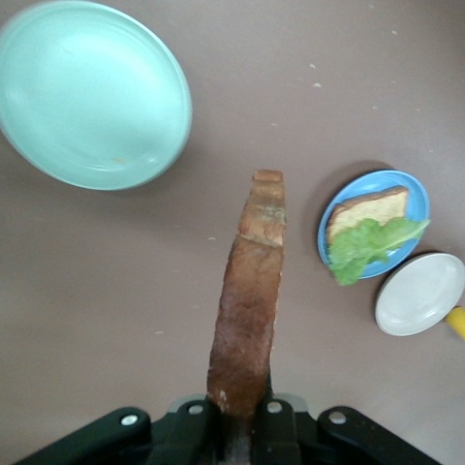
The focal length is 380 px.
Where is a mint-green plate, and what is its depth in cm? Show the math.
Position in the image: (90, 96)
Endpoints: (39, 168), (137, 21)
Span in pixels = √((137 - 39)² + (168 - 21)²) = 177 px
True span ≈ 19.8 cm
Depth = focal length · true span / span in pixels = 380 · 19.8 / 177 = 42.5 cm
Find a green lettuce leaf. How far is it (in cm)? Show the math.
Position in the image: (366, 249)
Endpoints: (329, 269), (405, 217)
Span in pixels = √((405 - 329)² + (269 - 217)²) = 92 px
True span ≈ 15.0 cm
Depth = focal length · true span / span in pixels = 380 · 15.0 / 92 = 62.0 cm
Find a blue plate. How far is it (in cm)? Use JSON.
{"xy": [414, 187], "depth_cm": 60.6}
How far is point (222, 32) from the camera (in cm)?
43.4
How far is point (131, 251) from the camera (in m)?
0.538
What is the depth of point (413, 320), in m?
0.795
